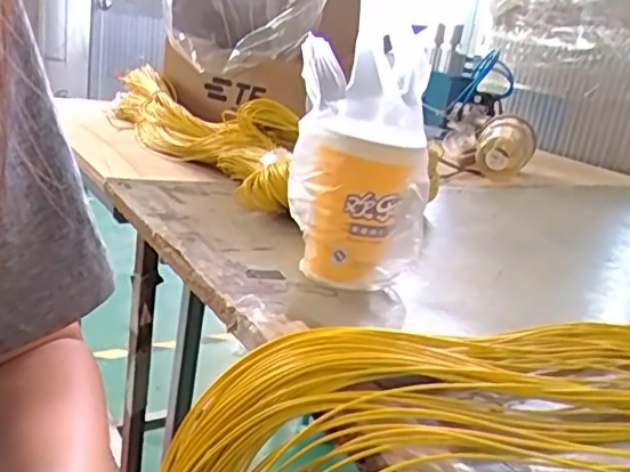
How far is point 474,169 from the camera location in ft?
3.728

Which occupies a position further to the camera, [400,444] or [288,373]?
[288,373]

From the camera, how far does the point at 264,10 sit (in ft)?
3.332

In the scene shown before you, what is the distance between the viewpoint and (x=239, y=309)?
443mm

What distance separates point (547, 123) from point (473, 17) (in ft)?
2.120

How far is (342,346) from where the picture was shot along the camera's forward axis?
387 mm

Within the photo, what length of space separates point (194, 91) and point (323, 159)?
695mm

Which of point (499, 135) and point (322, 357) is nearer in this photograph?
point (322, 357)

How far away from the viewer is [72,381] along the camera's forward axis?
0.300 m

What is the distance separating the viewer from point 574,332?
485mm

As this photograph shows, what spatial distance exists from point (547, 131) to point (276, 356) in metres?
1.343

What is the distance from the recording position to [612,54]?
56.02 inches

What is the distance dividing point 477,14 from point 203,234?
5.498 feet

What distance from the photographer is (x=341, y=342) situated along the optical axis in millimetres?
392

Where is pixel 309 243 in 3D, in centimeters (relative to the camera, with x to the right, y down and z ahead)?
(-0.4, 0.6, 52.5)

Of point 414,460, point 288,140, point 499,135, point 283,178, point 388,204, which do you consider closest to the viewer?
point 414,460

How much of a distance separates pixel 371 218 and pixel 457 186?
50.3cm

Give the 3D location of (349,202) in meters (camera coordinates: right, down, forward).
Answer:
(0.027, -0.026, 0.502)

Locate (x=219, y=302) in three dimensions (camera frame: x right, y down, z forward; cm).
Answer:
(-6.9, 4.8, 46.2)

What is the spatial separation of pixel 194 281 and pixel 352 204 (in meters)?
0.136

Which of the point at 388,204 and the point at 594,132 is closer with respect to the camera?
the point at 388,204

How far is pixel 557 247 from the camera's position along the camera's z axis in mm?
793

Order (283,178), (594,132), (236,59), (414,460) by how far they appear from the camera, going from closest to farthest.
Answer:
1. (414,460)
2. (283,178)
3. (236,59)
4. (594,132)
